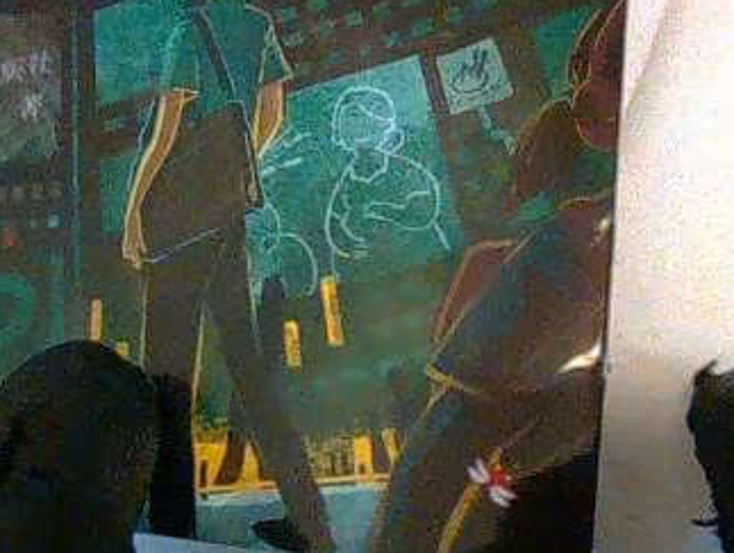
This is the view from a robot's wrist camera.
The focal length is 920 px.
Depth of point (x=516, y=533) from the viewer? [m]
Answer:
0.102 meters.
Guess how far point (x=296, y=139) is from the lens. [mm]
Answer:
111 millimeters.
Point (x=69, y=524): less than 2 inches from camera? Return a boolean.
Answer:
False
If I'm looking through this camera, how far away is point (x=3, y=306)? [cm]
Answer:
11.7 centimeters.
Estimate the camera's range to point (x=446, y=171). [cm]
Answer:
10.6 centimeters.
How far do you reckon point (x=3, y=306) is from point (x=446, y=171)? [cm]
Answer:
5.9 centimeters.
